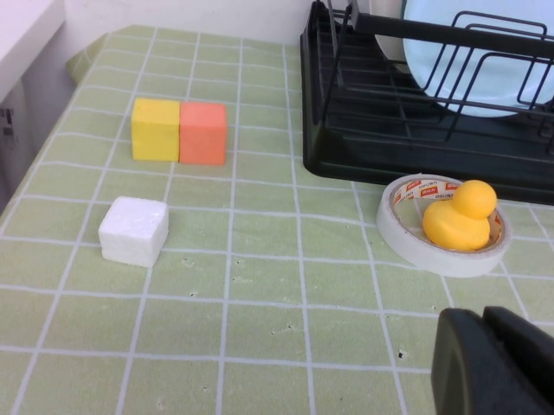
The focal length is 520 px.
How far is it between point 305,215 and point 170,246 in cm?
10.3

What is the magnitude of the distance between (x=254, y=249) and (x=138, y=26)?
0.390m

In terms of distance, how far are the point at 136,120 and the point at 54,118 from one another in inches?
13.99

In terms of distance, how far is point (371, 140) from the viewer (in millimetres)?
410

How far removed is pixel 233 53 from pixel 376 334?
1.296ft

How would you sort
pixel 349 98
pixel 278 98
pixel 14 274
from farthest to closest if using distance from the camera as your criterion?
pixel 278 98 > pixel 349 98 > pixel 14 274

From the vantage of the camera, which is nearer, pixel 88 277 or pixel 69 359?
pixel 69 359

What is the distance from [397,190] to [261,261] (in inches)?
4.99

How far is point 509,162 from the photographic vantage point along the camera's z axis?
430 mm

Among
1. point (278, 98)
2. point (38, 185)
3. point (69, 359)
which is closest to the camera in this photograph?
point (69, 359)

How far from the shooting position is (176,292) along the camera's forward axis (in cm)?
31.7

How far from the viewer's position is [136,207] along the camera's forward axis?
332 mm

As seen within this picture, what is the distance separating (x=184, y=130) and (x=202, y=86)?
0.138m

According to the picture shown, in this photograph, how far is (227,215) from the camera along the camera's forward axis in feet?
1.234

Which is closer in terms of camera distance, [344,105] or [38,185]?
[38,185]

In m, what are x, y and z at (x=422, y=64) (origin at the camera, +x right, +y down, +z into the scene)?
(0.143, -0.146, 0.508)

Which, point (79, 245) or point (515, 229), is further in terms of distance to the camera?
point (515, 229)

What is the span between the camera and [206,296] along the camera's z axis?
1.038 ft

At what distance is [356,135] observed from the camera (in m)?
0.412

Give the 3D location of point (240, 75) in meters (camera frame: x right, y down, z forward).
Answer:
(-0.036, -0.147, 0.550)

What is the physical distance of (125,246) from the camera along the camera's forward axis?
0.320 m

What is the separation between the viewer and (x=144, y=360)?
0.916 feet

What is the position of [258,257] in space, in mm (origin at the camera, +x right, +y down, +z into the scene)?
(-11, 28, 348)
